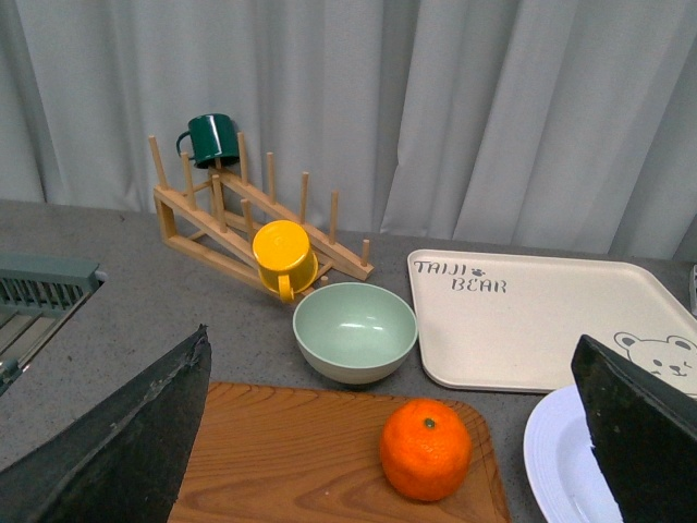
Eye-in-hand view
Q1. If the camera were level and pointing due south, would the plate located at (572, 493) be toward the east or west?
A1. West.

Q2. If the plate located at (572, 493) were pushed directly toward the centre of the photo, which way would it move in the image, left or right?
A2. Left.

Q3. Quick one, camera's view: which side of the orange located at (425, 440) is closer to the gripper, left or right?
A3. Left.

